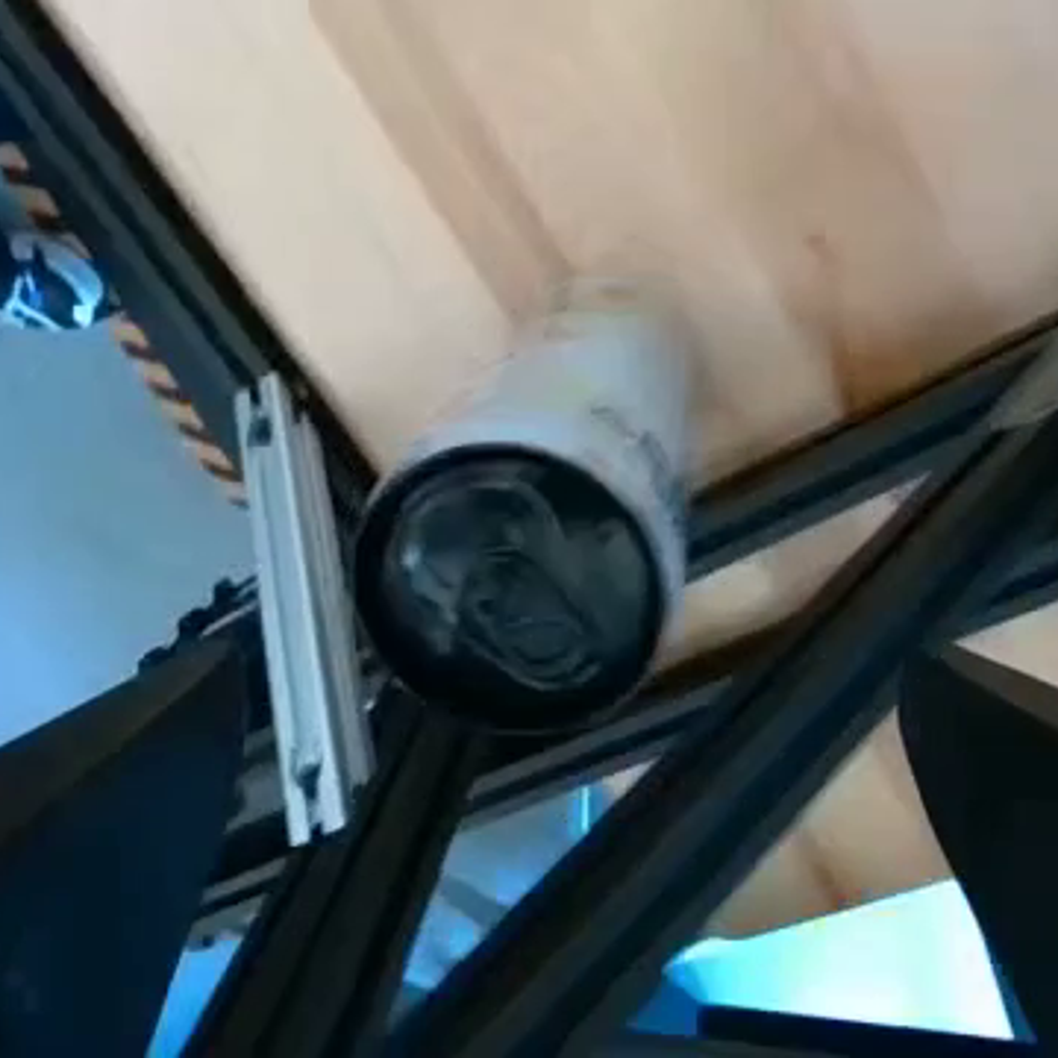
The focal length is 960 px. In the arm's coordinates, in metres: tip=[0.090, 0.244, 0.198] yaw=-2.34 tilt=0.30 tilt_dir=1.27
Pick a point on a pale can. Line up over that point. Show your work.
Pale can: at (521, 559)
Going straight down, the gripper lands at: (644, 488)
Gap right in the image ≈ -0.019 m
Gap up in the image ≈ -0.012 m
Image right, in the arm's axes = (cos(yaw), sin(yaw)) = (cos(-2.34), sin(-2.34)) = (-0.696, -0.718)
Image up, in the arm's axes = (-sin(yaw), cos(yaw)) = (0.718, -0.696)
Move = gap right · image right + gap up · image up = -0.019 · (-0.696, -0.718) + (-0.012) · (0.718, -0.696) = (0.005, 0.022) m
Target = tip + move = (0.090, 0.244) + (0.005, 0.022) = (0.095, 0.266) m
Length of the move = √(0.005² + 0.022²) = 0.023 m
Already lined up (within 0.02 m)? 0.023 ≥ 0.02, so no
